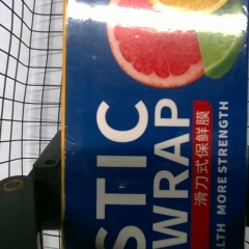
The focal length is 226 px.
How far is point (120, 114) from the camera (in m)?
0.056
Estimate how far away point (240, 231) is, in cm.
5.7
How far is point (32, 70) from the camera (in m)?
0.173
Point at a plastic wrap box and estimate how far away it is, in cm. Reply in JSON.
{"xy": [156, 135], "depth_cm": 5.5}
